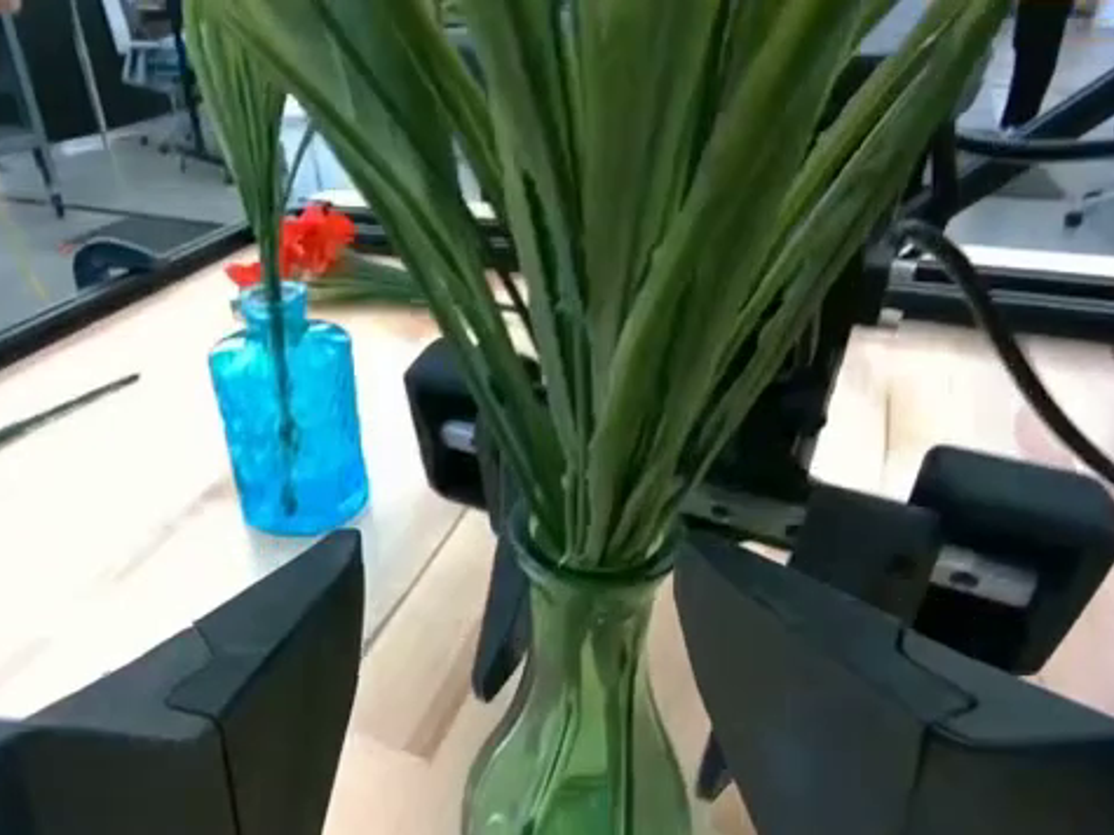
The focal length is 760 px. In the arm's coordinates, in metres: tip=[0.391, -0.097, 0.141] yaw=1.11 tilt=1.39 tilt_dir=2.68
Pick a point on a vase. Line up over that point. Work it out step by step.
Vase: pixel (578, 681)
Where the gripper would land: below the picture
Error right in the picture ≈ 0.016 m
Error up in the picture ≈ 0.024 m
Picture right, in the arm's axes = (cos(yaw), sin(yaw)) = (cos(1.11), sin(1.11)) = (0.445, 0.896)
Picture up, in the arm's axes = (-sin(yaw), cos(yaw)) = (-0.896, 0.445)
Move = error right × picture right + error up × picture up = 0.016 × (0.445, 0.896) + 0.024 × (-0.896, 0.445) = (-0.014, 0.025) m
Target = tip + move = (0.391, -0.097) + (-0.014, 0.025) = (0.377, -0.072) m
Length of the move = √((-0.014)² + 0.025²) = 0.029 m
Lined up before the move (within 0.02 m)? 0.029 ≥ 0.02, so no
